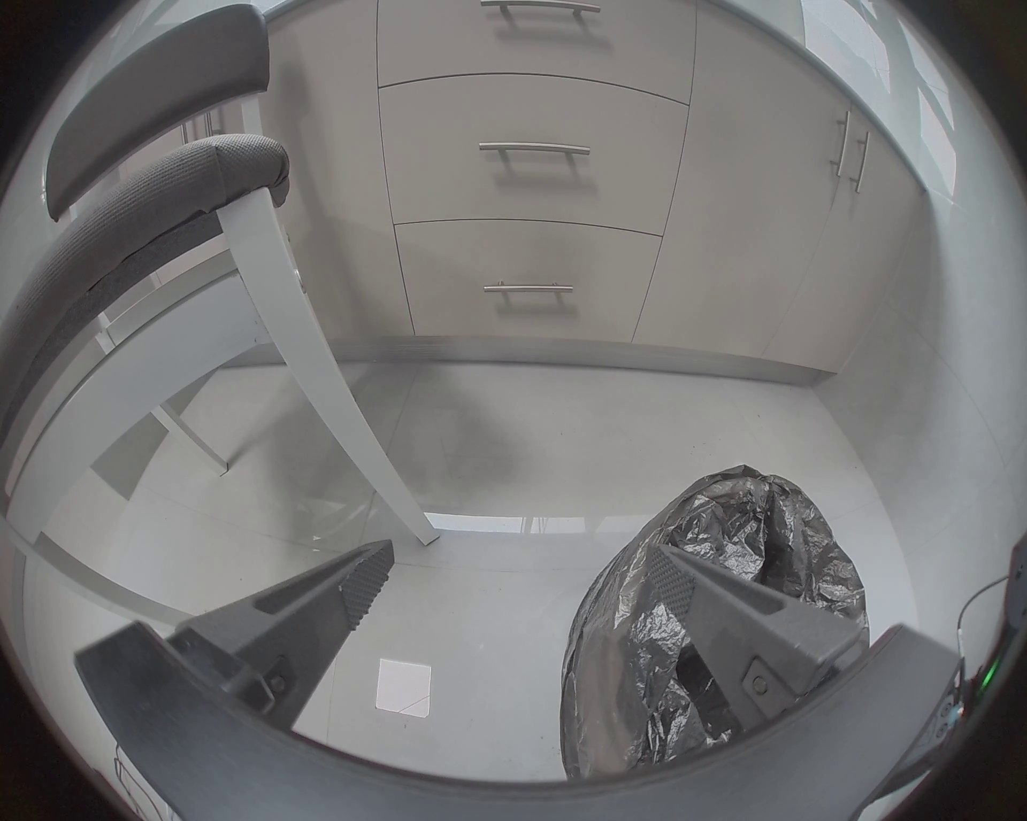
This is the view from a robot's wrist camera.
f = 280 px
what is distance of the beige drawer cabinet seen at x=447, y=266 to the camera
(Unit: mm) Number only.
444
